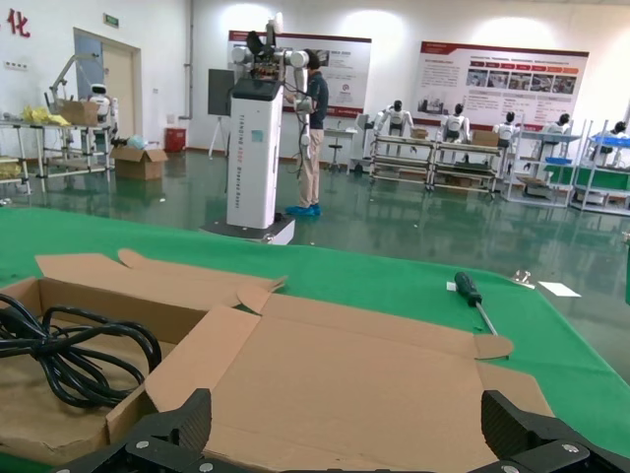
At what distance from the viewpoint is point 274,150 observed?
8.331 feet

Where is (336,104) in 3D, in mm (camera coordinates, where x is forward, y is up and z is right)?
(6058, 2102, 299)

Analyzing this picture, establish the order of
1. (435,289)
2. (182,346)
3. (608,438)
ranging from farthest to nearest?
(435,289)
(608,438)
(182,346)

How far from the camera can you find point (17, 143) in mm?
3934

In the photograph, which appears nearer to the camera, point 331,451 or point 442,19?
point 331,451

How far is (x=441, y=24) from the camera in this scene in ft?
18.412

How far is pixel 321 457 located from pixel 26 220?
86.3 cm

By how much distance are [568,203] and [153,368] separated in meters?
6.172

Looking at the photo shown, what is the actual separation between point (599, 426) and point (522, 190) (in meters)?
5.797

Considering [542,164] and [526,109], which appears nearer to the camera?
[542,164]

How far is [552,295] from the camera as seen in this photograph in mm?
2638

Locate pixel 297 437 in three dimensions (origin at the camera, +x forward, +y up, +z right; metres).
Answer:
(0.281, -0.145, -0.014)

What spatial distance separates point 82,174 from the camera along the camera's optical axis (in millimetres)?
4726

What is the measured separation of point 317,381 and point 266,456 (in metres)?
0.086

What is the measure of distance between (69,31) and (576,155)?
679.2 centimetres

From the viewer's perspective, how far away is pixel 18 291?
446 millimetres

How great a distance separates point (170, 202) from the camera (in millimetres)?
3922

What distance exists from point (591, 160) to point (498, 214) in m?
1.510

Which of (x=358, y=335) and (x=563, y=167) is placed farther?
(x=563, y=167)

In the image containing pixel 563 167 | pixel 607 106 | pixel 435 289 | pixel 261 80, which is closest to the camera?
pixel 435 289

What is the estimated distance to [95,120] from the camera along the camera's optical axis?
4.511 metres

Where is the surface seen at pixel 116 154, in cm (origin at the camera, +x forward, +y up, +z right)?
(496.3, 109.5, -259.8)

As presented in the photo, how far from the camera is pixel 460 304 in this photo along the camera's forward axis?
628 mm
